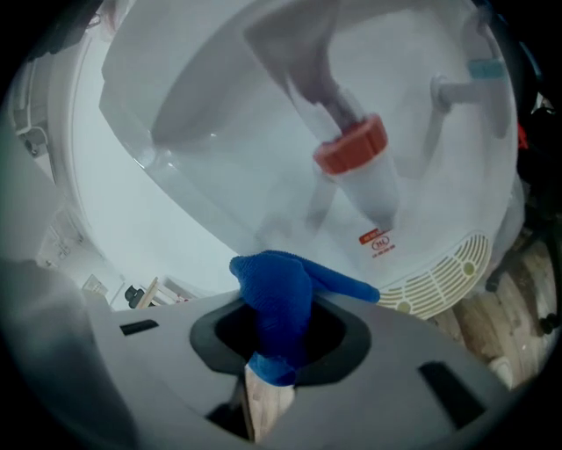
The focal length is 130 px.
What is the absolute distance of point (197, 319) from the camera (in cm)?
5.3

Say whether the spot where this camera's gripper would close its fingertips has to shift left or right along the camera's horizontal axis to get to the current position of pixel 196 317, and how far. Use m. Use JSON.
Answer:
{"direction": "left", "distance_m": 0.038}

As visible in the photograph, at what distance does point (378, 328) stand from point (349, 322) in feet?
0.048

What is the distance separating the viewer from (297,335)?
64 mm

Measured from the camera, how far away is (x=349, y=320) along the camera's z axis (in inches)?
2.16

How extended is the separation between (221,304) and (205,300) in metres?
0.013

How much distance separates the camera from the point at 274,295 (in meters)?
0.070

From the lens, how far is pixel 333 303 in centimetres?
7.2

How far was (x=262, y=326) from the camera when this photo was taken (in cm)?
6.7

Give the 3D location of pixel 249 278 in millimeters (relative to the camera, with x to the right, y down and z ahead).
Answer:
(-19, 34, 77)

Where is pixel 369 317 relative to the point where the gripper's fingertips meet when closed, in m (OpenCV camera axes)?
(0.054, -0.002, -0.053)

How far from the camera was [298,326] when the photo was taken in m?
0.066

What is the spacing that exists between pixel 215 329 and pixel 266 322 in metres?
0.030

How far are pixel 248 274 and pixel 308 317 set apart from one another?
1.84 inches

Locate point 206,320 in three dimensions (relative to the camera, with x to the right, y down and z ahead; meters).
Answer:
(-0.038, 0.050, 0.053)

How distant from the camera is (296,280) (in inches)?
2.95

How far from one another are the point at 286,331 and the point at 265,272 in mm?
37

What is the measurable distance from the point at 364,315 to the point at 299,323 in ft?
0.124

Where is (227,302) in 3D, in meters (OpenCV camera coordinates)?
(-0.033, 0.050, 0.071)

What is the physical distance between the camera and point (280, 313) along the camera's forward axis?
0.067 m
